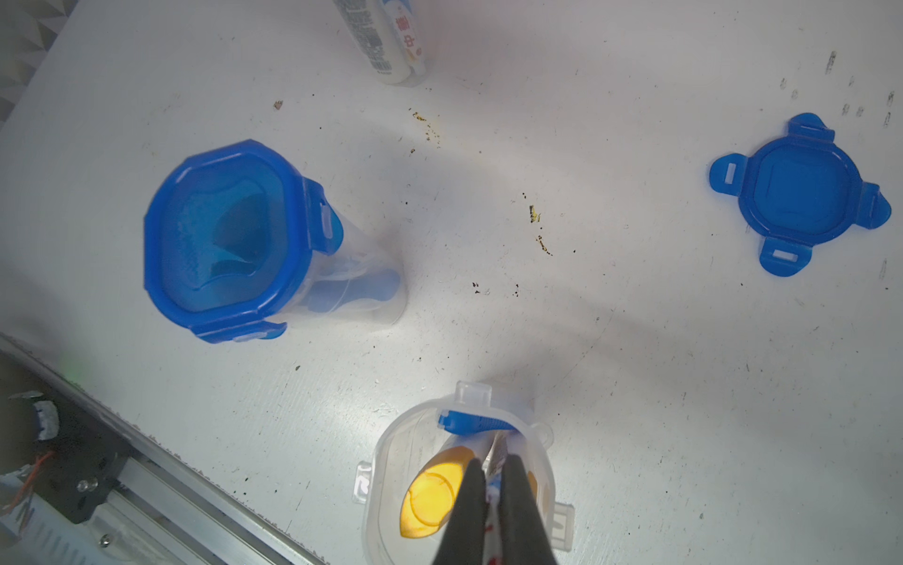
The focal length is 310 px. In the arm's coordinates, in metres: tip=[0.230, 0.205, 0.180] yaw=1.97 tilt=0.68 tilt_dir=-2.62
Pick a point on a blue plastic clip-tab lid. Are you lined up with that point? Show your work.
Blue plastic clip-tab lid: at (801, 191)
Spot straight below the gripper: (479, 476)
Offset right in the picture ≈ 0.244 m
Offset up in the picture ≈ 0.162 m
Picture right, in the arm's axes = (cos(yaw), sin(yaw)) = (cos(1.97), sin(1.97)) = (-0.389, 0.921)
Picture up, in the arm's axes = (-sin(yaw), cos(yaw)) = (-0.921, -0.389)
Move = offset right × picture right + offset up × picture up = 0.244 × (-0.389, 0.921) + 0.162 × (-0.921, -0.389) = (-0.244, 0.162) m
Target = tip + move = (0.230, 0.205) + (-0.244, 0.162) = (-0.014, 0.367) m
Length of the move = √((-0.244)² + 0.162²) = 0.293 m
Lined up (within 0.02 m)? 0.293 ≥ 0.02, so no
